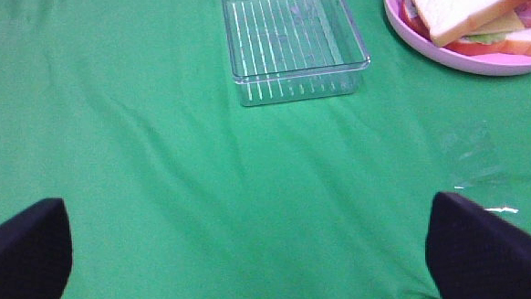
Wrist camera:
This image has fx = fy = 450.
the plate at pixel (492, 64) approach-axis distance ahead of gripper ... 327mm
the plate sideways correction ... right by 244mm
